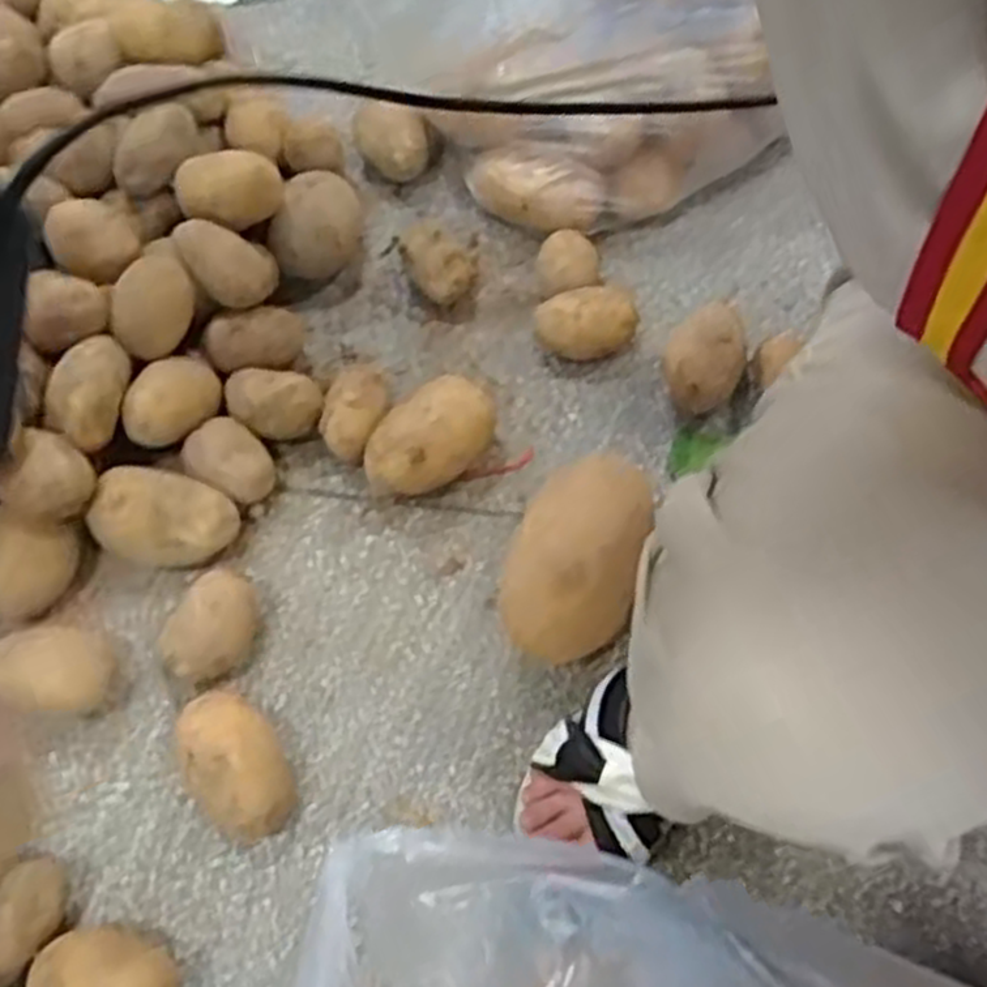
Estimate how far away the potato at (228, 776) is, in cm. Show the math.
Opposite edges: (200, 694), (267, 835)
Physical size: about 10.7 cm
Apparent size = sqrt((267 - 200)^2 + (835 - 694)^2) = 156 px
Focal length: about 1010 px
Distance from the camera = focal length * physical size / apparent size = 1010 * 10.7 / 156 = 69.3 cm
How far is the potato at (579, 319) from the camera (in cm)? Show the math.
Opposite edges: (533, 321), (638, 321)
Physical size: about 8.9 cm
Apparent size = 638 - 533 = 105 px
Distance from the camera = focal length * physical size / apparent size = 1010 * 8.9 / 105 = 85.6 cm
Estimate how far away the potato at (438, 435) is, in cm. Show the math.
Opposite edges: (370, 483), (490, 394)
Physical size: about 11.8 cm
Apparent size = sqrt((490 - 370)^2 + (483 - 394)^2) = 149 px
Distance from the camera = focal length * physical size / apparent size = 1010 * 11.8 / 149 = 80.0 cm
